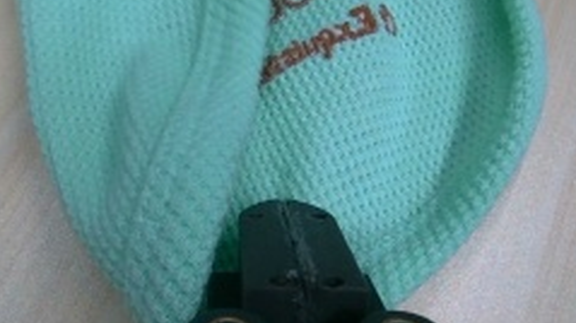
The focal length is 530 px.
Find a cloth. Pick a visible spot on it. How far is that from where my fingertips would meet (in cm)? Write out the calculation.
Where the fingertips would meet: pixel (281, 247), depth ≈ 11.4 cm
Cloth: pixel (302, 61), depth ≈ 10.6 cm
Ahead = object depth - fingertip depth = 10.6 - 11.4 = -0.8 cm
Right of the fingertips ≈ 0.4 cm
Down from the fingertips ≈ -3.8 cm
Straight-line distance = √(ahead² + right² + down²) = √((-0.8)² + 0.4² + (-3.8)²) = 3.9 cm
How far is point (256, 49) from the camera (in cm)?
10.4
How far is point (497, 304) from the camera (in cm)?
11.8
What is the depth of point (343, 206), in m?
0.099
